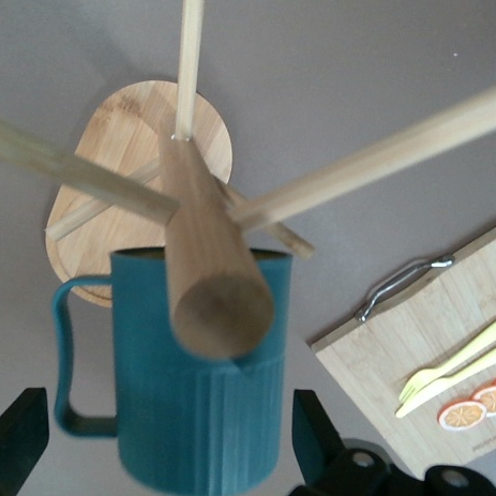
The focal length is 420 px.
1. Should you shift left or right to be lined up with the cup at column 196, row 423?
Right, I think.
